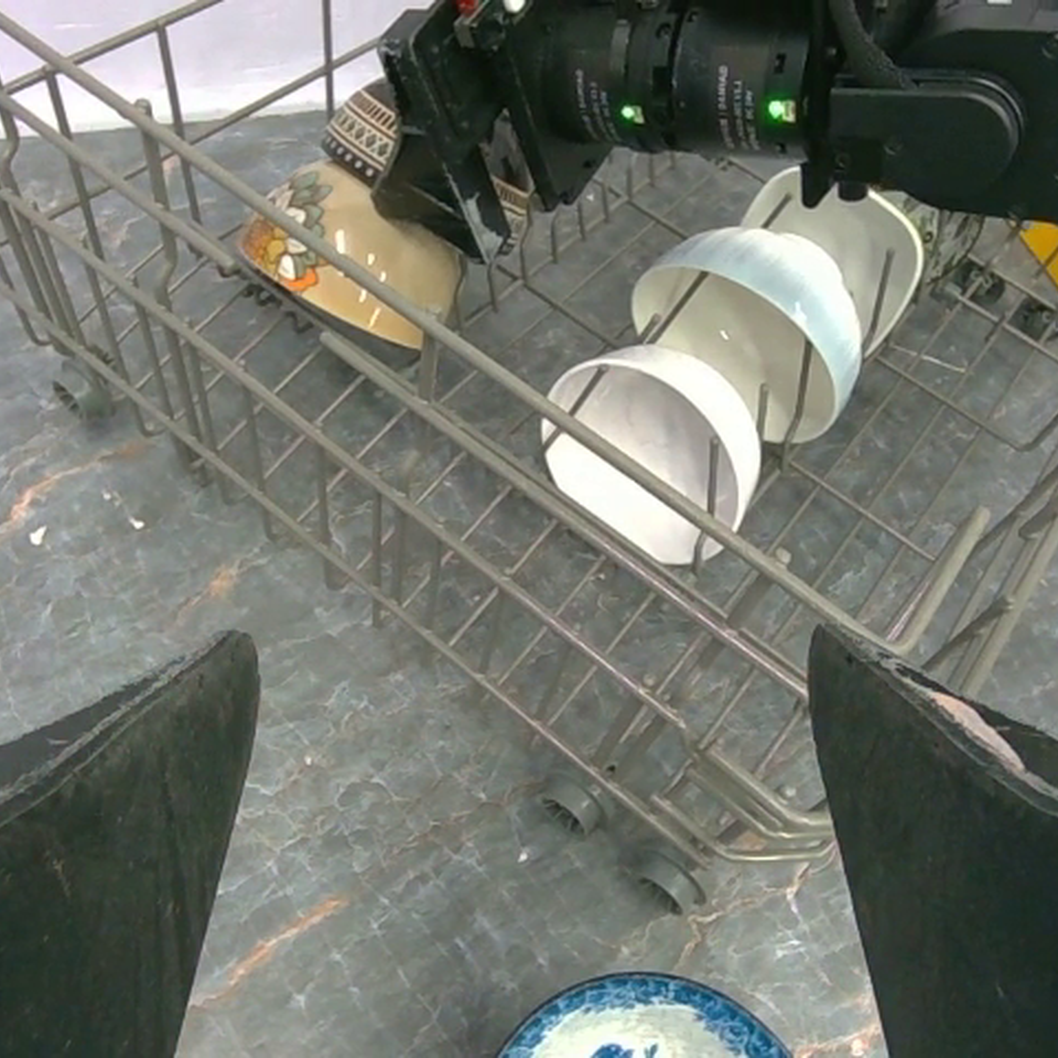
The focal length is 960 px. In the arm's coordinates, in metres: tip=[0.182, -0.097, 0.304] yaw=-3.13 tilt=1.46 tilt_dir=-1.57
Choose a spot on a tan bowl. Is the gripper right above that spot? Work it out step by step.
Tan bowl: at (413, 263)
Where the gripper would land: (448, 965)
Gap right in the picture ~ -0.036 m
Gap up in the picture ~ 0.293 m
Picture right, in the arm's axes = (cos(yaw), sin(yaw)) = (cos(-3.13), sin(-3.13)) = (-1.000, -0.012)
Picture up, in the arm's axes = (-sin(yaw), cos(yaw)) = (0.012, -1.000)
Move = gap right * picture right + gap up * picture up = -0.036 * (-1.000, -0.012) + 0.293 * (0.012, -1.000) = (0.040, -0.293) m
Goal = tip + move = (0.182, -0.097) + (0.040, -0.293) = (0.222, -0.390) m
Distance to move = sqrt(0.040**2 + (-0.293)**2) = 0.296 m
Lined up (within 0.02 m)? 0.296 >= 0.02, so no
